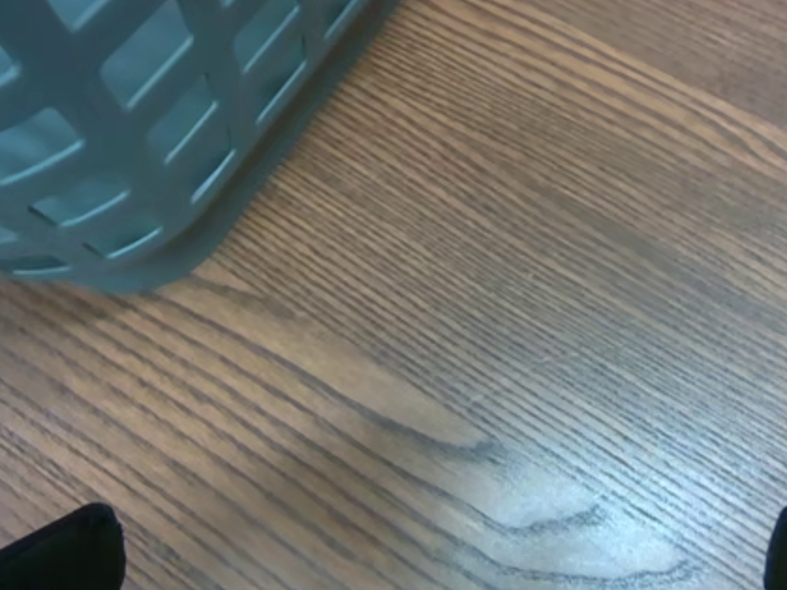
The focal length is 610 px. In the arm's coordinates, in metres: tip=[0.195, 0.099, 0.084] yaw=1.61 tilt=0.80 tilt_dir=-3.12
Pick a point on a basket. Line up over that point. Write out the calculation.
Basket: pixel (92, 66)
Going straight down, the gripper lands at: (426, 542)
Error right in the picture ≈ -0.063 m
Error up in the picture ≈ 0.082 m
Picture right, in the arm's axes = (cos(yaw), sin(yaw)) = (cos(1.61), sin(1.61)) = (-0.039, 0.999)
Picture up, in the arm's axes = (-sin(yaw), cos(yaw)) = (-0.999, -0.039)
Move = error right · picture right + error up · picture up = -0.063 · (-0.039, 0.999) + 0.082 · (-0.999, -0.039) = (-0.079, -0.066) m
New position = tip + move = (0.195, 0.099) + (-0.079, -0.066) = (0.116, 0.033) m
Distance to move = √((-0.079)² + (-0.066)²) = 0.103 m
Lined up to begin with (within 0.02 m)? 0.103 ≥ 0.02, so no
